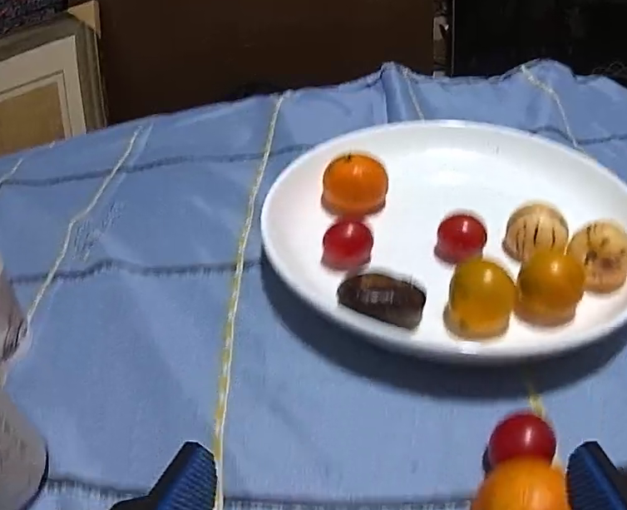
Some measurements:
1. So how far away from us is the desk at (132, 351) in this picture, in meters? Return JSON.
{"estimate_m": 0.284}
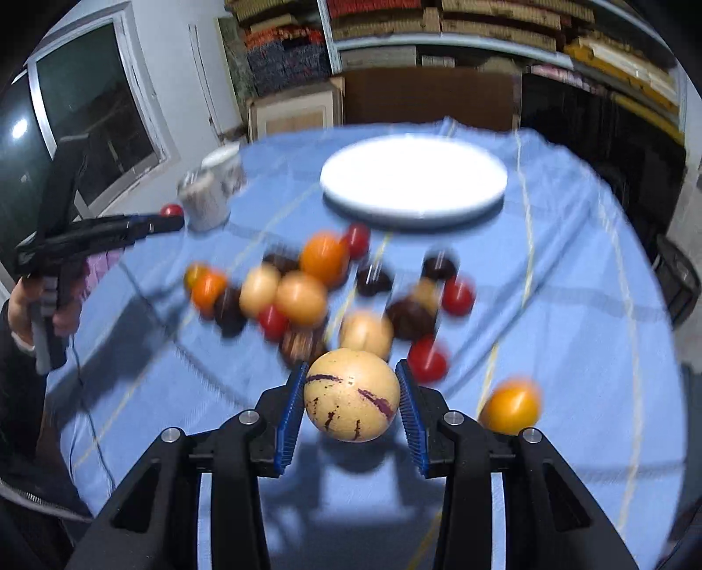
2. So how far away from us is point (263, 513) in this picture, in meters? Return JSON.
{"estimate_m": 0.130}
